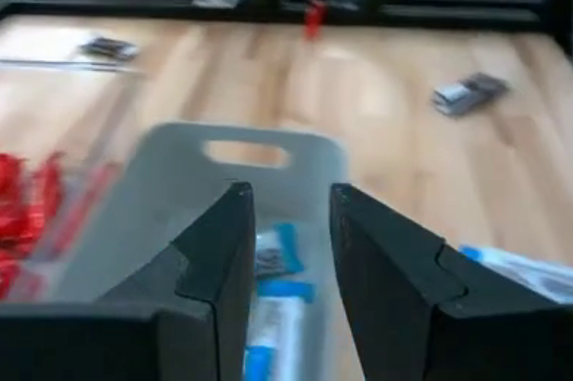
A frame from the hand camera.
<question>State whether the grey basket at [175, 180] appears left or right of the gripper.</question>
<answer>Left</answer>
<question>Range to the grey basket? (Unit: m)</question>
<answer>Approximately 0.350m</answer>
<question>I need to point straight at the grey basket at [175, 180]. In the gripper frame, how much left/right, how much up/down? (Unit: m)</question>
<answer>0.065m to the left / 0.106m down</answer>
